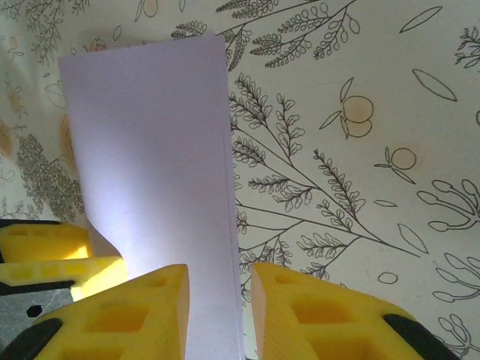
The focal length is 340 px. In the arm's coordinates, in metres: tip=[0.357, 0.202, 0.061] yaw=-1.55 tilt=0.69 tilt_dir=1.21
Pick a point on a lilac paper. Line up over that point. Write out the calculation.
Lilac paper: at (148, 111)
Where the gripper would land: (294, 222)
Gap right in the image ~ -0.068 m
Gap up in the image ~ 0.040 m
Image right, in the arm's axes = (cos(yaw), sin(yaw)) = (cos(-1.55), sin(-1.55)) = (0.021, -1.000)
Image up, in the arm's axes = (-sin(yaw), cos(yaw)) = (1.000, 0.021)
Move = gap right * image right + gap up * image up = -0.068 * (0.021, -1.000) + 0.040 * (1.000, 0.021) = (0.039, 0.069) m
Target = tip + move = (0.357, 0.202) + (0.039, 0.069) = (0.396, 0.271) m
Length of the move = sqrt(0.039**2 + 0.069**2) = 0.079 m
Lined up already (within 0.02 m)? 0.079 >= 0.02, so no
